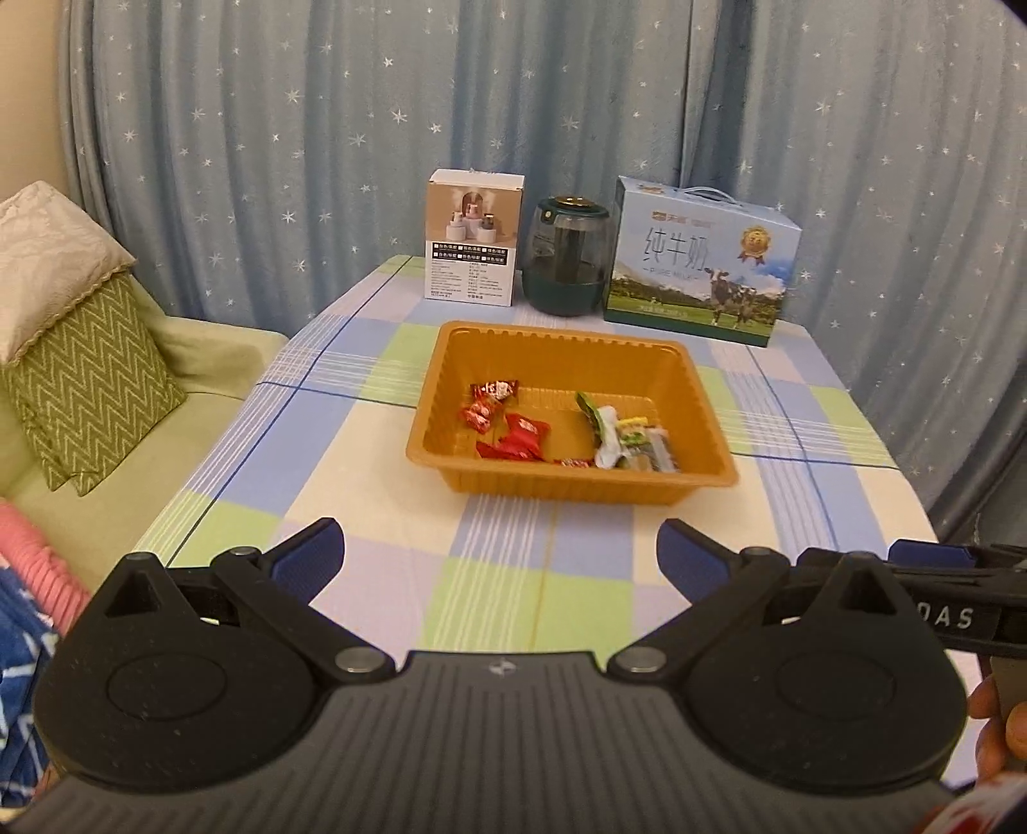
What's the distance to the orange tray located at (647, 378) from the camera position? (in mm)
532mm
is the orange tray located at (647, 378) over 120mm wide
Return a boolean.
true
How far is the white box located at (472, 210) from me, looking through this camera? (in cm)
63.9cm
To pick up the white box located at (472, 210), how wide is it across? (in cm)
13.4cm
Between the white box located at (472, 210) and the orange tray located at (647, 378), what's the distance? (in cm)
33.9cm
